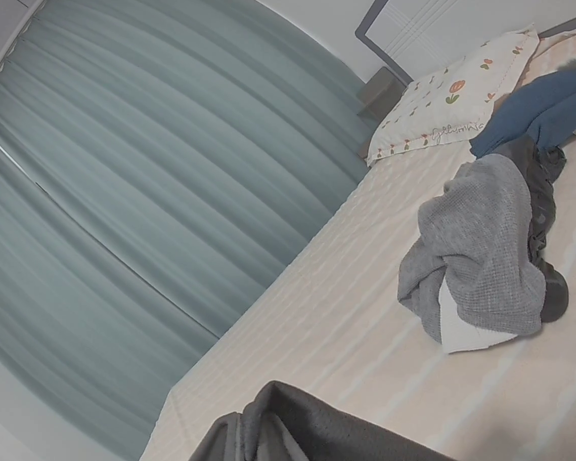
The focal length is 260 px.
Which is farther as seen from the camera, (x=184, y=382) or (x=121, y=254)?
(x=121, y=254)

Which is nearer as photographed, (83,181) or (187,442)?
(187,442)

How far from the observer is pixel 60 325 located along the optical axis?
1.30 m

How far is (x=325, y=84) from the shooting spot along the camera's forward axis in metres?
1.44

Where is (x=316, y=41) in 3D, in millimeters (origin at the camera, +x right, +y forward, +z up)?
(197, 1396, 1090)

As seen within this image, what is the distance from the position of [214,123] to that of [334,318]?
4.020ft

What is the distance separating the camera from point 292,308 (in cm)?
74.9

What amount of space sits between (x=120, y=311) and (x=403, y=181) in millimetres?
1623

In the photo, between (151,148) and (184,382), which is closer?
(184,382)

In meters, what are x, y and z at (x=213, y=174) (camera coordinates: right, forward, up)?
(-0.393, 1.378, 0.307)

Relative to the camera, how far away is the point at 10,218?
1.19 metres

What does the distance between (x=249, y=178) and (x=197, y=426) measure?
117.4cm

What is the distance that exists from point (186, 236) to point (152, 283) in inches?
13.95

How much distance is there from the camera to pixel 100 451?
1354 millimetres

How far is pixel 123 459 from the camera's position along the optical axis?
4.757ft

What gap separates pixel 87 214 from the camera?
1286 mm

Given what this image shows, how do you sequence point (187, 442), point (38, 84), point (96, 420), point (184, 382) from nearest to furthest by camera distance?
1. point (187, 442)
2. point (184, 382)
3. point (38, 84)
4. point (96, 420)

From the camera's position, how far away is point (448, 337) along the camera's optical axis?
0.26m

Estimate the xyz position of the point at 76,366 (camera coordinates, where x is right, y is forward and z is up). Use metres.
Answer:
(-1.530, 1.338, -0.951)

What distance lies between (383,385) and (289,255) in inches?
45.88

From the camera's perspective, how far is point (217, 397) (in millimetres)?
652

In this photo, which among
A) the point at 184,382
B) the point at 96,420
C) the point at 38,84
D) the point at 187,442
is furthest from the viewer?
the point at 96,420

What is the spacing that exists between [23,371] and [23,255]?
107.3 centimetres
